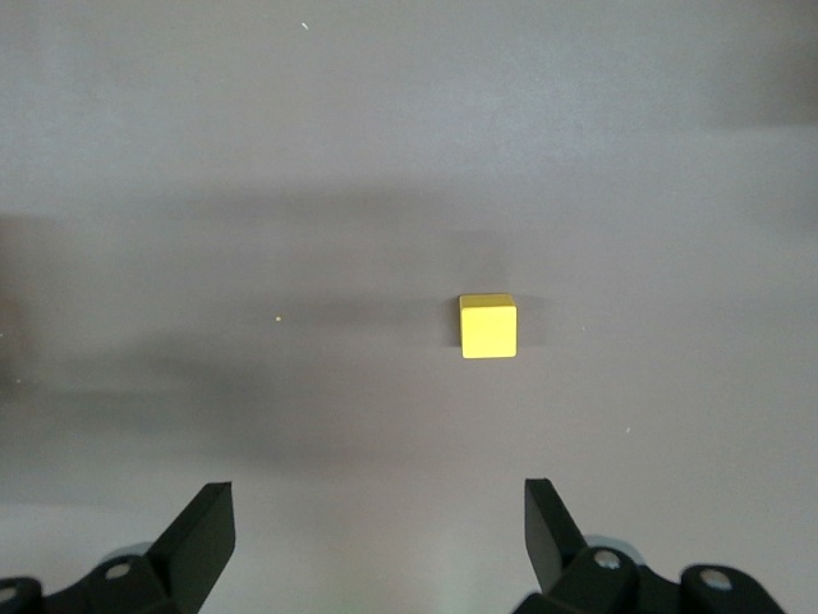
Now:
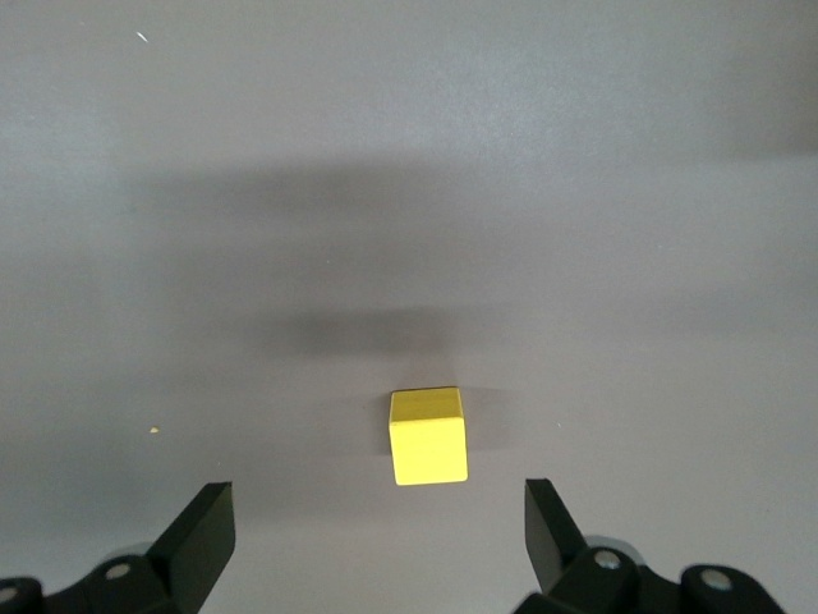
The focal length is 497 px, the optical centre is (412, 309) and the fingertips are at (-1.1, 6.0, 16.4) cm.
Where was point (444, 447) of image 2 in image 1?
[500, 328]
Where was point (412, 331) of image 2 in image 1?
[474, 248]
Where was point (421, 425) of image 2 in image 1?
[483, 310]
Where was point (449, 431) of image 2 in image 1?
[504, 316]
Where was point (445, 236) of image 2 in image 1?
[503, 178]
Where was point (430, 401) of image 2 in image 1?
[489, 298]
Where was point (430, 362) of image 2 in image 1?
[489, 273]
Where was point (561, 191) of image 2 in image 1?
[593, 147]
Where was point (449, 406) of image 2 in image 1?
[504, 301]
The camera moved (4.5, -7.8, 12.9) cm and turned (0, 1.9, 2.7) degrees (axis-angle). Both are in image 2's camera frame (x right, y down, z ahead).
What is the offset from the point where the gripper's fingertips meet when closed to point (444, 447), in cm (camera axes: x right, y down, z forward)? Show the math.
Match in image 1: (500, 328)
Lens distortion: small
Corrected for the turn = (500, 328) rotated by (0, -1.9, -2.7) degrees = (484, 324)
Parallax in y = 324 - 447 = -123 px
Pixels from centre = 324 - 309 = 15 px
Depth = (focal length · move down - pixels from centre · move ahead) / parallax = (497 · (-7.8) - 15 · 12.9) / (-123) = (-3876.6 - 193.5) / (-123) = -4070.1 / (-123) = 33.1 cm
Right of the camera = (x - centre x) · depth / focal length = (444 - 412) · 33.1 / 497 = 2.1 cm
Down from the camera = (y - centre y) · depth / focal length = (447 - 309) · 33.1 / 497 = 9.2 cm
Offset = (right, down, depth) - fingertips = (2.1, 9.2, 33.1) - (-1.1, 6.0, 16.4) = (3.2, 3.2, 16.7) cm
Between the fingers? no
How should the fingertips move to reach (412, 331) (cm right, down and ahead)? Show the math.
Match in image 1: (474, 248)
Lens distortion: small
Corrected for the turn = (474, 248) rotated by (0, -1.9, -2.7) degrees = (454, 246)
Parallax in y = 246 - 331 = -85 px
Pixels from centre = 246 - 309 = -63 px
Depth = (focal length · move down - pixels from centre · move ahead) / parallax = (497 · (-7.8) - (-63) · 12.9) / (-85) = (-3876.6 - (-812.7)) / (-85) = -3063.9 / (-85) = 36.0 cm
Right of the camera = (x - centre x) · depth / focal length = (412 - 412) · 36.0 / 497 = 0.0 cm
Down from the camera = (y - centre y) · depth / focal length = (331 - 309) · 36.0 / 497 = 1.6 cm
Offset = (right, down, depth) - fingertips = (0.0, 1.6, 36.0) - (-1.1, 6.0, 16.4) = (1.1, -4.4, 19.6) cm
Between the fingers? no
